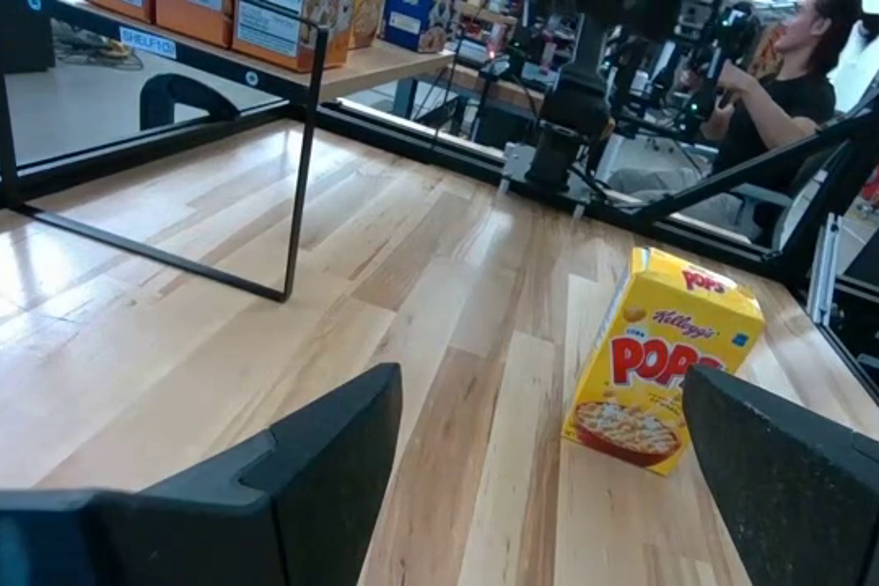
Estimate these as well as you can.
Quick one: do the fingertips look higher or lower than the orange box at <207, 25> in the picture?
lower
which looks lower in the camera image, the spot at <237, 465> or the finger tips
the spot at <237, 465>
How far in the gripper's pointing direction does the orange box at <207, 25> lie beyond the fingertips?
9.4 in
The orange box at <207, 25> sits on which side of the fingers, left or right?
left
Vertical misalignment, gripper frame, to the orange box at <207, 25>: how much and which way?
up 4.0 in
